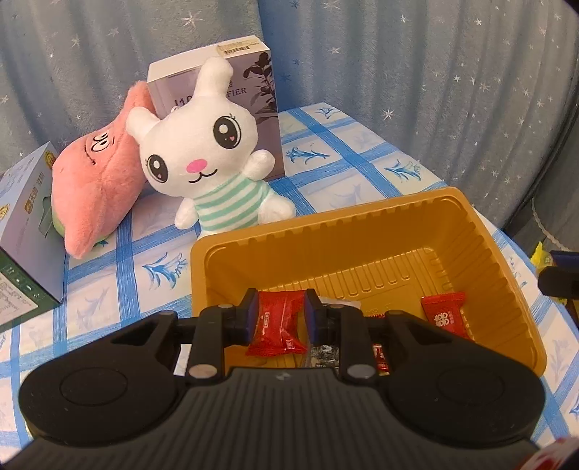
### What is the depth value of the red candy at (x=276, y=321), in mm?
The red candy at (x=276, y=321) sits about 211 mm away.

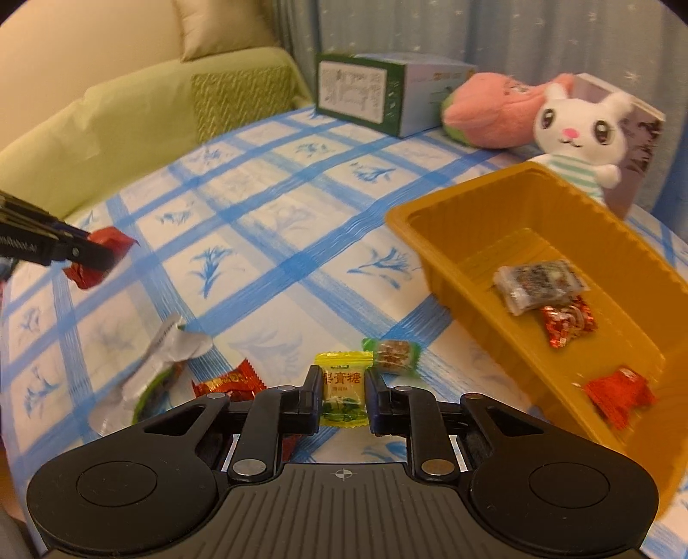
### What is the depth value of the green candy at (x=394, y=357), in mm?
The green candy at (x=394, y=357) sits about 205 mm away.

